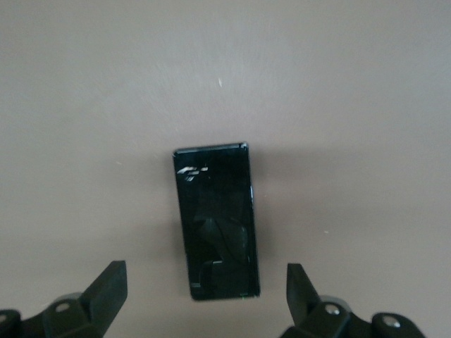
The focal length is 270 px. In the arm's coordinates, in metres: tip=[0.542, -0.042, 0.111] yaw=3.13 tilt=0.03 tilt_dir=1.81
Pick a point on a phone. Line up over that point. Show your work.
Phone: at (212, 174)
Going straight down, the gripper lands at: (214, 218)
Offset right in the picture ≈ 0.000 m
Offset up in the picture ≈ 0.042 m
Picture right, in the arm's axes = (cos(yaw), sin(yaw)) = (cos(3.13), sin(3.13)) = (-1.000, 0.012)
Picture up, in the arm's axes = (-sin(yaw), cos(yaw)) = (-0.012, -1.000)
Move = offset right × picture right + offset up × picture up = 0.000 × (-1.000, 0.012) + 0.042 × (-0.012, -1.000) = (-0.001, -0.042) m
New position = tip + move = (0.542, -0.042) + (-0.001, -0.042) = (0.541, -0.084) m
Length of the move = √((-0.001)² + (-0.042)²) = 0.042 m
Lined up to begin with (within 0.02 m)? 0.042 ≥ 0.02, so no
